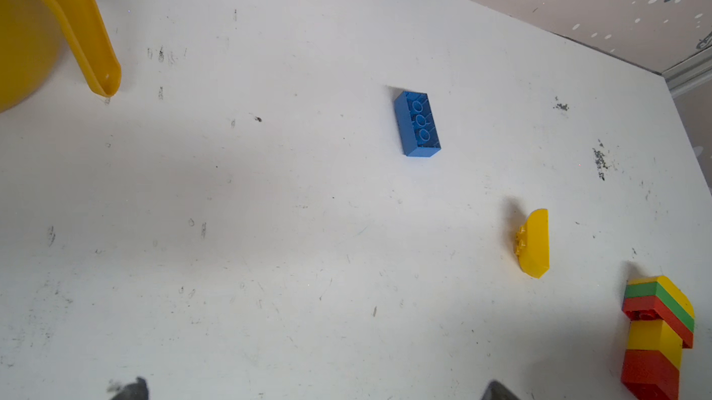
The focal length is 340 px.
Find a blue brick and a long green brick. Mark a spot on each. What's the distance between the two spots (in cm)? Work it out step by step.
Blue brick: at (413, 112), depth ≈ 36.2 cm
Long green brick: at (649, 289), depth ≈ 40.1 cm
Gap across the image ≈ 34.5 cm
Depth gap = 40.1 − 36.2 = 3.9 cm
Straight-line distance = √(gap across the image² + depth gap²) = √(34.5² + 3.9²) = 34.7 cm
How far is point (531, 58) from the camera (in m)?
0.512
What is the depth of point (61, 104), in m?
0.257
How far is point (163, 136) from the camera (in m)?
0.277
